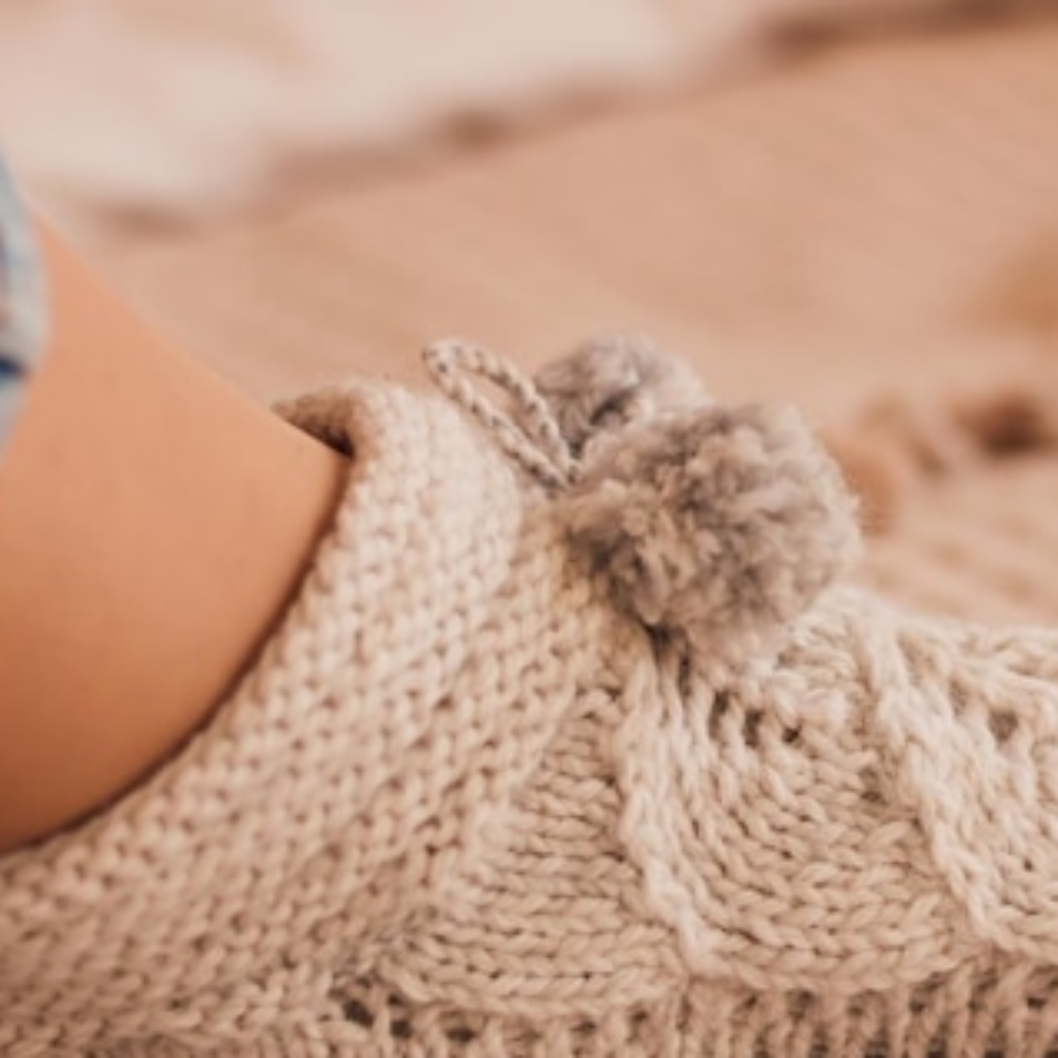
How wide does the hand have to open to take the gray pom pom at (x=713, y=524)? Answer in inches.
1.6 inches
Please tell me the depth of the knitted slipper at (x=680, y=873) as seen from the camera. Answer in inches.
18.1 inches
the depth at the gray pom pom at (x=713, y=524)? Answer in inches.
17.9 inches
